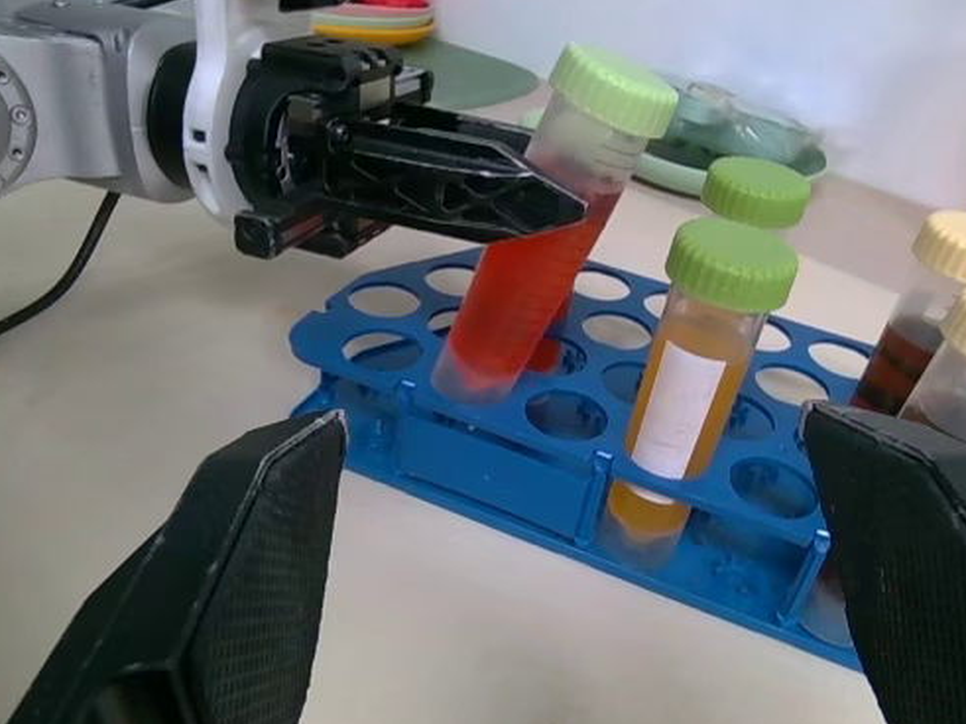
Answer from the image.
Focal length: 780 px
What are the camera-frame x, y, z coordinates of the white label, in cm? The axes are x right, y down, z forward.
Answer:
(5.0, -0.3, 21.2)
